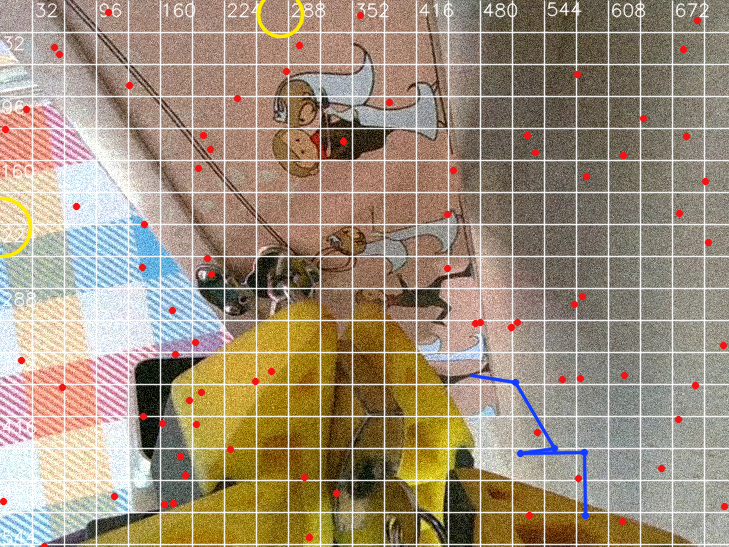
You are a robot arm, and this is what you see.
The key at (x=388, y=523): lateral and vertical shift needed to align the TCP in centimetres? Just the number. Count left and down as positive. [-0.3, +0.7]
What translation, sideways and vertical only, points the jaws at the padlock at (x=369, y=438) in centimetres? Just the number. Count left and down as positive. [+0.1, -1.0]
